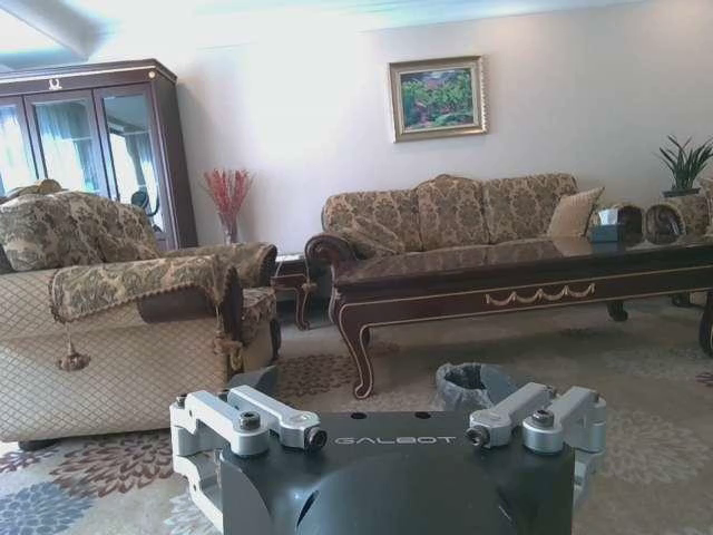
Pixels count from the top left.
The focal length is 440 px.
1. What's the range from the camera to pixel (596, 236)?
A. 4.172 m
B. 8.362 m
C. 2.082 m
C
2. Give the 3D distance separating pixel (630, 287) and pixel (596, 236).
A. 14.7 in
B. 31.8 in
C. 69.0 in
A
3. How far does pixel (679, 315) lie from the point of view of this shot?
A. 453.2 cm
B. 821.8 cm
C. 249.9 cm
C
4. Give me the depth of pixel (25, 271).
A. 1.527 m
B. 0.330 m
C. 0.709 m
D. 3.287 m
A
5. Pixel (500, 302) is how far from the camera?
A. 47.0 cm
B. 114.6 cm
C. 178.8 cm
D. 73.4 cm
C
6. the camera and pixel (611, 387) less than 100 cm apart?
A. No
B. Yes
A
